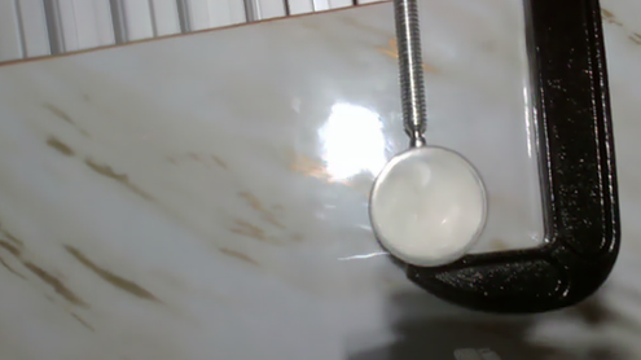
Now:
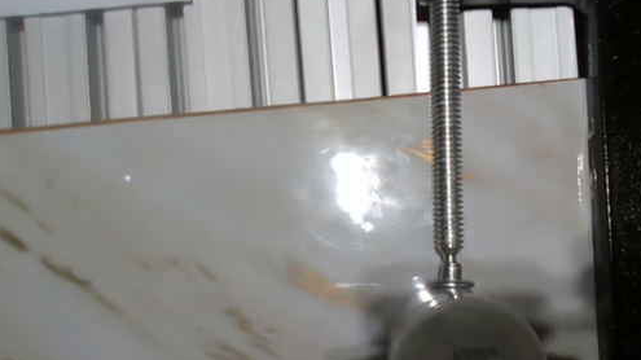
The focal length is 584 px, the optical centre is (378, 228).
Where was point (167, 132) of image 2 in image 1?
[179, 48]
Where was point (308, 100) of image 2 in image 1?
[292, 12]
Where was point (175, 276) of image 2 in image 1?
[195, 167]
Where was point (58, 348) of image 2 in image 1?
[106, 232]
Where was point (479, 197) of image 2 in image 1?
[439, 86]
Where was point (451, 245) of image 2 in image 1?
[416, 122]
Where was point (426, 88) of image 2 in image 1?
out of view
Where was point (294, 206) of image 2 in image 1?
[288, 103]
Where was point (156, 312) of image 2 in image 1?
[182, 197]
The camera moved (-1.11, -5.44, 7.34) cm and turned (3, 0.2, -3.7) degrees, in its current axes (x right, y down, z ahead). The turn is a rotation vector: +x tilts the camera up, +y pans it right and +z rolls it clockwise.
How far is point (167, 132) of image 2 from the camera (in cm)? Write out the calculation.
Match in image 1: (179, 48)
Lens distortion: small
With the camera's turn undone = (179, 48) rotated by (-3, -0.2, 3.7) degrees = (191, 69)
Shift in y = 69 − 132 = -63 px
Pixels from centre = 69 − 228 = -159 px
Depth = (focal length × move down − pixels from centre × move ahead) ÷ shift = (584 × (-5.44) − (-159) × 7.34) ÷ (-63) = (-3176.96 − (-1167.06)) ÷ (-63) = -2009.9 ÷ (-63) = 31.9 cm
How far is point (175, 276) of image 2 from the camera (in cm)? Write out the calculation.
Match in image 1: (195, 167)
Lens distortion: small
With the camera's turn undone = (195, 167) rotated by (-3, -0.2, 3.7) degrees = (197, 186)
Shift in y = 186 − 276 = -90 px
Pixels from centre = 186 − 228 = -42 px
Depth = (focal length × move down − pixels from centre × move ahead) ÷ shift = (584 × (-5.44) − (-42) × 7.34) ÷ (-90) = (-3176.96 − (-308.28)) ÷ (-90) = -2868.68 ÷ (-90) = 31.9 cm
